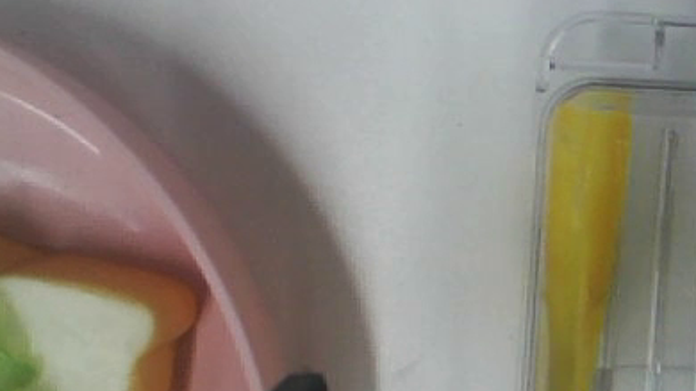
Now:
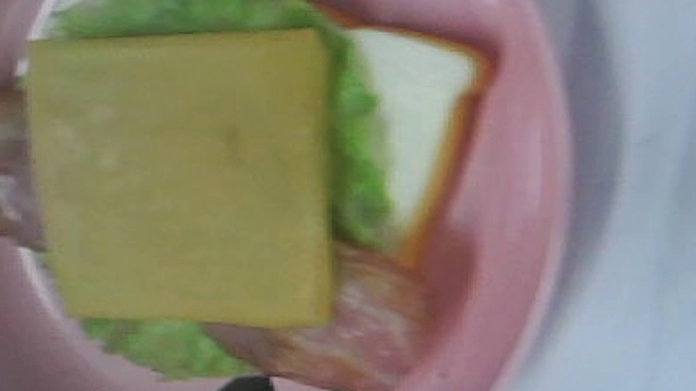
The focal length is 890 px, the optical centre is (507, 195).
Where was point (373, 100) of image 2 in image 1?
[32, 368]
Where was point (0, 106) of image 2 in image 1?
out of view
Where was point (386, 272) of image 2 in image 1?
out of view
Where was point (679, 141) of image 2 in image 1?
[440, 372]
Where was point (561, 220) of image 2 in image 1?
out of view
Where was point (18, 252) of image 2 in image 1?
out of view
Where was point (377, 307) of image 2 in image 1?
out of view
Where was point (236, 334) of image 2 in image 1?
out of view
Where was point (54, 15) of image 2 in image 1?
out of view
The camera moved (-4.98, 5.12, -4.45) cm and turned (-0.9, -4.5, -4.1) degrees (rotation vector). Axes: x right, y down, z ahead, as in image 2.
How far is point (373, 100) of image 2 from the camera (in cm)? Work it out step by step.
Match in image 1: (32, 368)
Lens distortion: small
Corrected for the turn = (32, 368) rotated by (0.9, 4.5, 4.1) degrees = (109, 317)
Disparity in x = 109 - 373 = -264 px
Pixels from centre = 109 - 507 = -398 px
Depth = (focal length * move right - pixels from centre * move ahead) / disparity = (890 * (-4.98) - (-398) * (-4.45)) / (-264) = (-4432.2 - 1771.1) / (-264) = -6203.3 / (-264) = 23.5 cm
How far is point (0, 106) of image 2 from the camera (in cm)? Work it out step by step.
Match in image 1: out of view, so can't triangulate
Depth by eye ~ 25.5 cm
